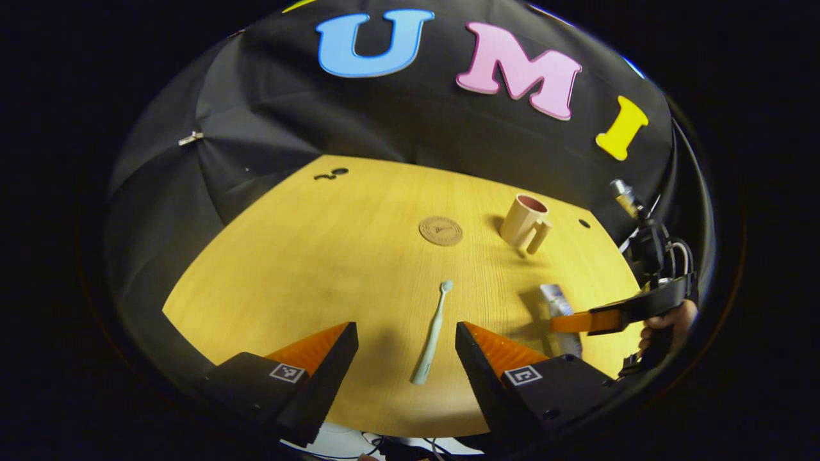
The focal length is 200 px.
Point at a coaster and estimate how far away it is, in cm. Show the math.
Location: (440, 230)
Edges: (419, 231), (462, 231)
Span in the image = 462 - 419 = 43 px
True span ~ 9.2 cm
Depth = focal length * true span / span in the image = 200 * 9.2 / 43 = 42.8 cm
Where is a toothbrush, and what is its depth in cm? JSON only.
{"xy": [435, 328], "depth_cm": 24.1}
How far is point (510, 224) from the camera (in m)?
0.392
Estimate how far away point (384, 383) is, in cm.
17.5
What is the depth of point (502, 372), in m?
0.071
